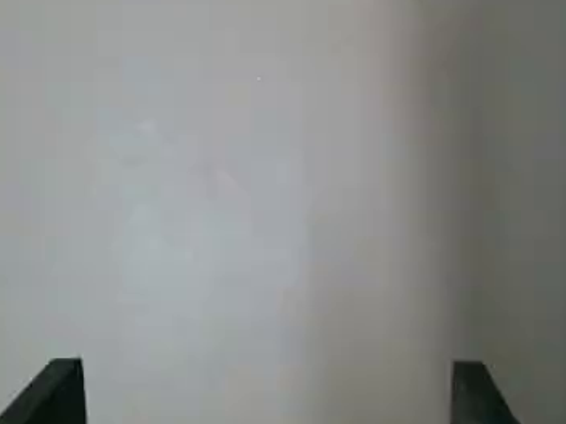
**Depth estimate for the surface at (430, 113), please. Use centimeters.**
It's about 54.9 cm away.

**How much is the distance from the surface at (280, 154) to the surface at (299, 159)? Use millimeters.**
It's about 18 mm.

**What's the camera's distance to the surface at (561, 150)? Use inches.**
Estimated at 21.6 in.

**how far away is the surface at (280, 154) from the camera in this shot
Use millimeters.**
Around 567 mm.

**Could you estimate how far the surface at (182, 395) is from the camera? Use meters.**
It's 0.630 m away.

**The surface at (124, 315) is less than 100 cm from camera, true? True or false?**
true

